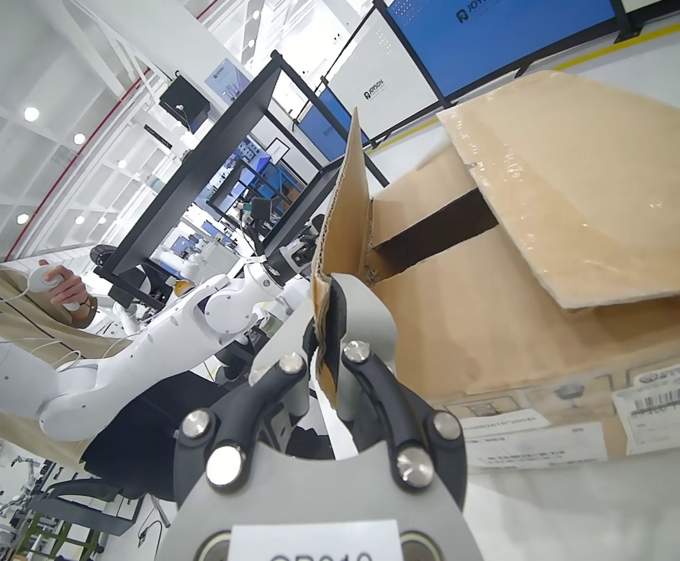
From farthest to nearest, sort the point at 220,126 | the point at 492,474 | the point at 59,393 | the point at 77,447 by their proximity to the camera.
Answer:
1. the point at 220,126
2. the point at 77,447
3. the point at 59,393
4. the point at 492,474

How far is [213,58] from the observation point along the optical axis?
295.5 cm

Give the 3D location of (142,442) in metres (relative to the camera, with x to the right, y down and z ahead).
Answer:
(-0.470, 0.404, 0.630)

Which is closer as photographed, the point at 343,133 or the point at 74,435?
the point at 74,435

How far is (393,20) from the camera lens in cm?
195.4

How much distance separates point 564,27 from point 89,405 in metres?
2.887

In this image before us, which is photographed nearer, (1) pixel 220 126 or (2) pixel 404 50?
(1) pixel 220 126

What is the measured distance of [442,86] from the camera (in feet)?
7.478

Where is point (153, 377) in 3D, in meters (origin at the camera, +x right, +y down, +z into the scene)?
(-0.301, 0.164, 0.436)

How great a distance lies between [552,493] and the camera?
190 millimetres

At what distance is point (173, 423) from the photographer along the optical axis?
67.6 cm

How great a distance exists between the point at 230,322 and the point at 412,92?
2996 mm

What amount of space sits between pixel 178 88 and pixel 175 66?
14.48 inches

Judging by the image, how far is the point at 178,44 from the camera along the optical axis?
2870 millimetres

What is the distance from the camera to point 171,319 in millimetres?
412

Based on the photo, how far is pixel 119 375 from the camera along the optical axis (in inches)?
16.34

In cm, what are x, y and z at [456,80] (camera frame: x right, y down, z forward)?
(113.7, -180.7, 216.7)

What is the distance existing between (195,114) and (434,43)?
2.722 metres

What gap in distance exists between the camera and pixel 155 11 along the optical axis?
2725 mm

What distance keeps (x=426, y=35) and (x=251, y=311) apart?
2.734 meters

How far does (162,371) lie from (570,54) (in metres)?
2.850

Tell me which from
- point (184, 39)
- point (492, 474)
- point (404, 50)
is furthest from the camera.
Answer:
point (184, 39)

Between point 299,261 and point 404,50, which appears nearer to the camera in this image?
point 299,261
